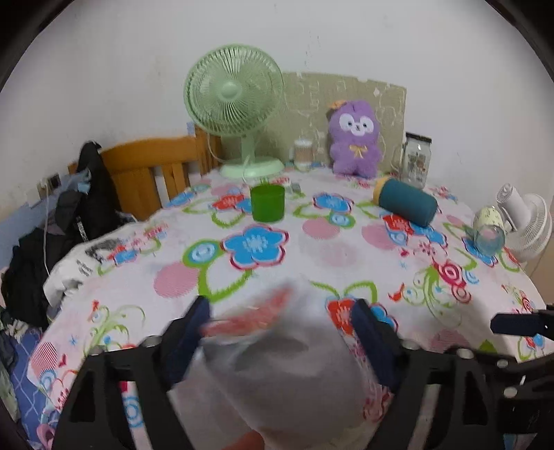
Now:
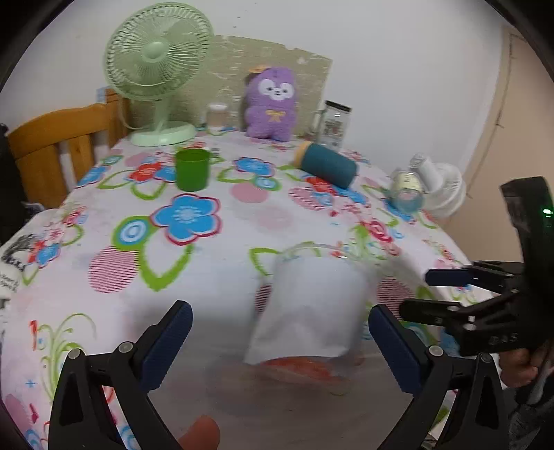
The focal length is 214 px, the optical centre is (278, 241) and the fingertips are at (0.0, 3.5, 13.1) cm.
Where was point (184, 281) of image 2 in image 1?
[234, 301]
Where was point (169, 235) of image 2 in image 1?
[233, 259]
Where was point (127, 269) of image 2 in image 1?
[188, 281]
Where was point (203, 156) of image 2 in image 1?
[280, 191]
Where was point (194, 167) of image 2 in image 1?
[269, 200]
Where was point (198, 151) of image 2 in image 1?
[276, 186]
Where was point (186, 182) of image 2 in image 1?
[260, 214]
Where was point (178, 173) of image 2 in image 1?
[253, 206]
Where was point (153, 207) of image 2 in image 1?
[226, 234]
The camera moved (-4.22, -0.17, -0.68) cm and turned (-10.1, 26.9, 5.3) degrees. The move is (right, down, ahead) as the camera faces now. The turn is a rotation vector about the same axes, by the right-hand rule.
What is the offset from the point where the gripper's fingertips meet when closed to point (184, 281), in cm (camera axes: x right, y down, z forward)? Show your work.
In image 1: (234, 301)
Lens distortion: too large to triangulate
Depth by eye ~ 16.5 cm
Right of the camera ~ -7.9 cm
Down from the camera ~ 3.4 cm
Offset = (right, down, depth) - fingertips = (-7.9, 3.4, 16.5) - (0.0, 3.5, 13.1) = (-7.9, -0.1, 3.4) cm
Would the fingertips close on that exact spot? no
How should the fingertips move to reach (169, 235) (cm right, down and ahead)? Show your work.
In image 1: (233, 259)
Lens distortion: too large to triangulate
Depth by eye ~ 19.8 cm
Right of the camera ~ -11.3 cm
Down from the camera ~ -0.6 cm
Offset = (right, down, depth) - fingertips = (-11.3, -0.6, 19.8) - (0.0, 3.5, 13.1) = (-11.3, -4.1, 6.7) cm
Would the fingertips close on that exact spot? no
